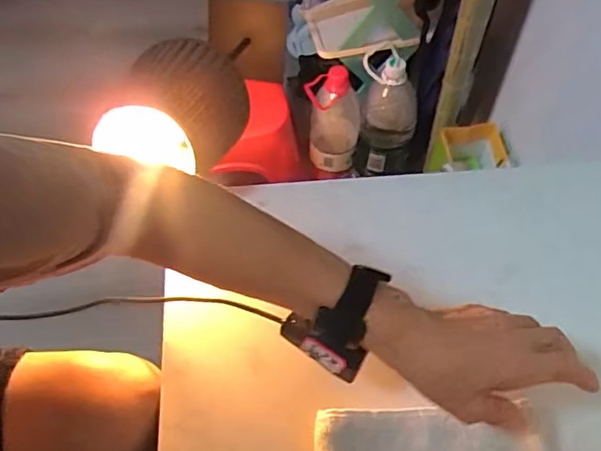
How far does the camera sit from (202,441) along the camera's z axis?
1.495ft

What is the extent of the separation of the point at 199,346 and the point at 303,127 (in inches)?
23.28

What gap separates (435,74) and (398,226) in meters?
0.42

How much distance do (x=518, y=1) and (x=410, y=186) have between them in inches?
16.02

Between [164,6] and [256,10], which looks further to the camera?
[164,6]

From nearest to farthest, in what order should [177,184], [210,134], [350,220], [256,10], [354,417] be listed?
[177,184] → [354,417] → [350,220] → [210,134] → [256,10]

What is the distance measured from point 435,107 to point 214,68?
17.52 inches

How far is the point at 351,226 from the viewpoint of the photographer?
57.0 centimetres

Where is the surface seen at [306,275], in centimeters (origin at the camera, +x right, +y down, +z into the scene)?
(0.4, 3.4, 37.3)

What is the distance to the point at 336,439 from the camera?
0.44m

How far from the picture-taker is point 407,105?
0.91m

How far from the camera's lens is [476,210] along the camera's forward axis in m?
0.56

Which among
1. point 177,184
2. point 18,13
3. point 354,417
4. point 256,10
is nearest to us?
point 177,184

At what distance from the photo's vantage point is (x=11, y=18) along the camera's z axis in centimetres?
127.7

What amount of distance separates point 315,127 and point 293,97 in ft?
0.47

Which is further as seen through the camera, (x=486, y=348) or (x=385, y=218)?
(x=385, y=218)

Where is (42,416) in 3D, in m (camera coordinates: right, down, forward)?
(-0.202, 0.149, 0.434)

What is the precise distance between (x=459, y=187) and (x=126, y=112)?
33.7cm

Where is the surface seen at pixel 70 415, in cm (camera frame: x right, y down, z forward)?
(-18.0, 14.9, 43.6)

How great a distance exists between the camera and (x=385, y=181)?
23.29 inches

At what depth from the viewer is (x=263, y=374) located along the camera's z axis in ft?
1.60

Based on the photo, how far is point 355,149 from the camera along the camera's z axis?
37.85 inches

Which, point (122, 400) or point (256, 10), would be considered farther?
point (256, 10)
